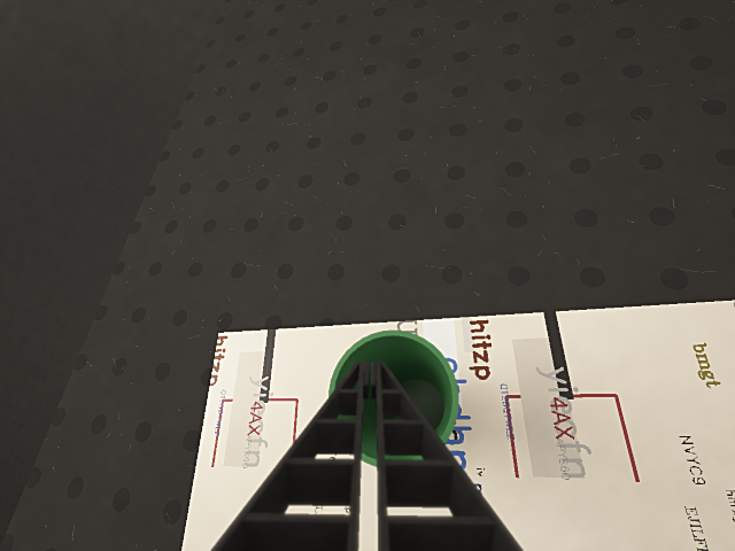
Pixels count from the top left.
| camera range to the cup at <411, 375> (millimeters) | 274 |
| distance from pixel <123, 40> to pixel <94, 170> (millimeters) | 1020 |
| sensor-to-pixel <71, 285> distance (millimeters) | 1470 |
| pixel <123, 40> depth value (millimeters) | 2166 |
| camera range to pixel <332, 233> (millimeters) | 366 |
